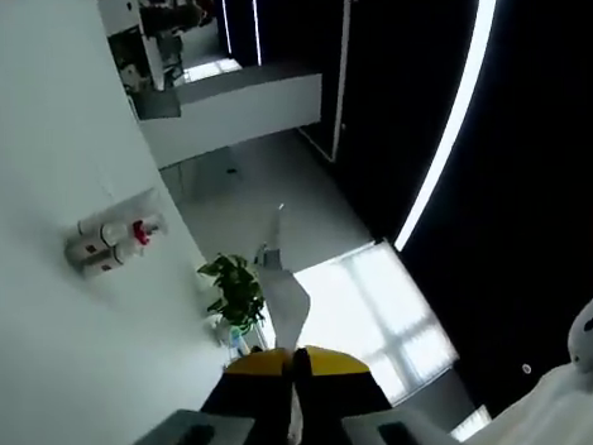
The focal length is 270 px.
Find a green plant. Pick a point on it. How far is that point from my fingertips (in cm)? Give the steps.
Where the fingertips would meet: pixel (287, 329), depth ≈ 12.4 cm
Green plant: pixel (239, 305), depth ≈ 117.6 cm
Forward = object depth - fingertip depth = 117.6 - 12.4 = 105.2 cm
Right of the fingertips ≈ -24.3 cm
Down from the fingertips ≈ 31.1 cm
Distance = sqrt(forward^2 + right^2 + down^2) = sqrt(105.2^2 + (-24.3)^2 + 31.1^2) = 112.4 cm
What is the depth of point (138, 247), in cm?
36.7
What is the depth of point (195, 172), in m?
3.589
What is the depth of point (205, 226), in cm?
310.8
